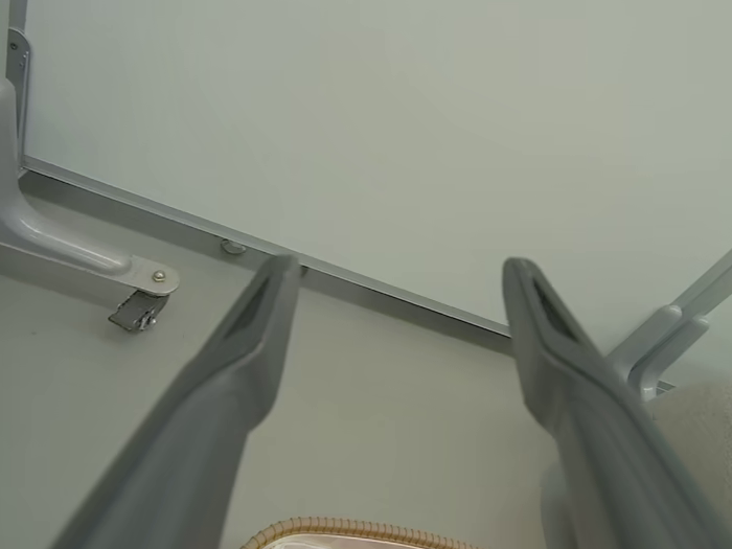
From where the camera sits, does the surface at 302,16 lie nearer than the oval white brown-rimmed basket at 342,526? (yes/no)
No.

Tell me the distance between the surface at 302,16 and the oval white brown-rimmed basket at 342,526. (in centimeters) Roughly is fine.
Straight line: 49 centimeters.

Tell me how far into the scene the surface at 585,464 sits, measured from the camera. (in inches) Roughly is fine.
The depth is 3 inches.

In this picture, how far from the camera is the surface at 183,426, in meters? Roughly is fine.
The surface at 183,426 sits about 0.07 meters away.

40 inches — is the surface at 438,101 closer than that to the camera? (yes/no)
Yes.

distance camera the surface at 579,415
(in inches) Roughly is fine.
3 inches from the camera.

